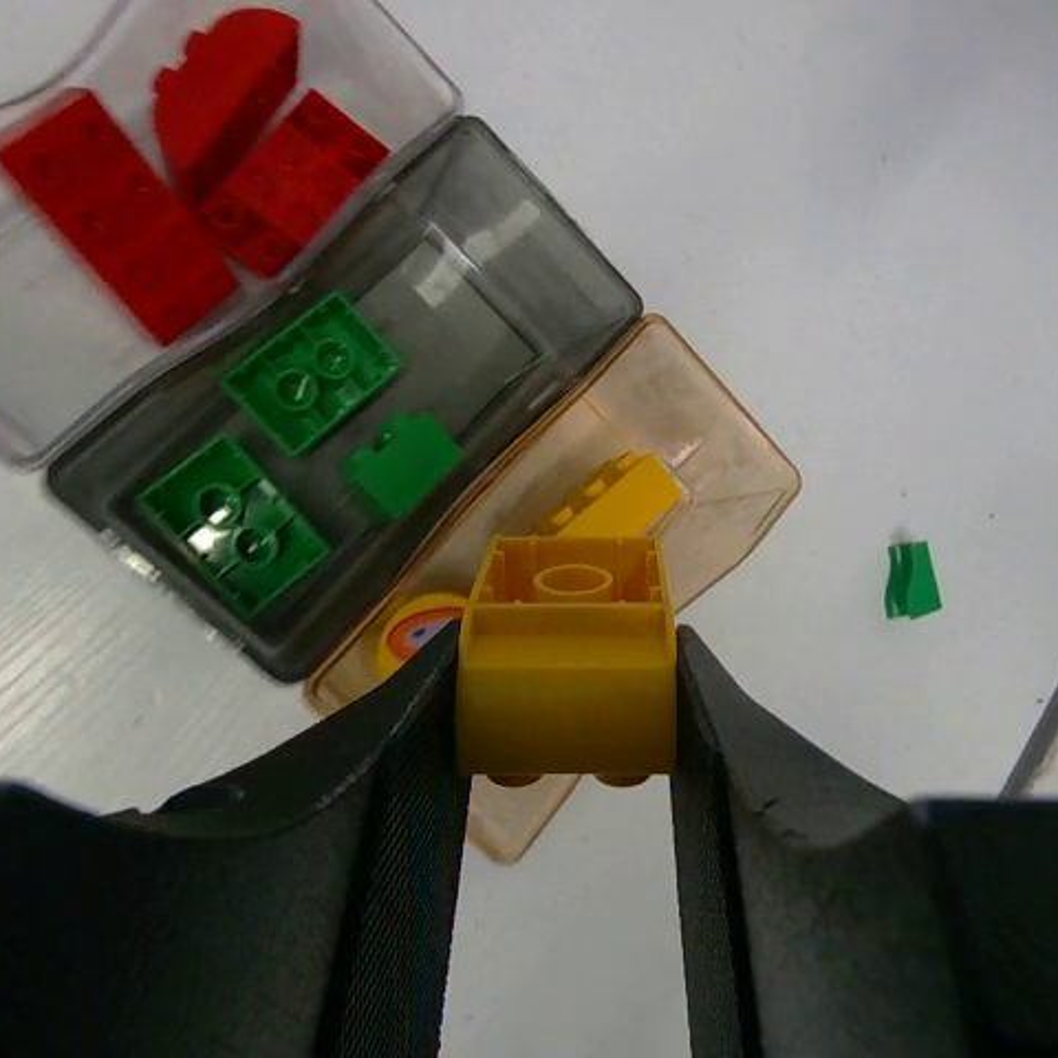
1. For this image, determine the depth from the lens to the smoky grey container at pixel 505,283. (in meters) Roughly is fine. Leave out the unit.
0.32
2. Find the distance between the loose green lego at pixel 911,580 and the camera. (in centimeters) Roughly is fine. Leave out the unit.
38
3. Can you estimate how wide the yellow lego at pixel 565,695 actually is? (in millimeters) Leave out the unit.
31
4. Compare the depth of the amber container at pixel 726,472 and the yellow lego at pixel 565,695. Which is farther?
amber container
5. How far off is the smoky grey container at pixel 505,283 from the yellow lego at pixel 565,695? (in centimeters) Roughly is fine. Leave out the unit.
23
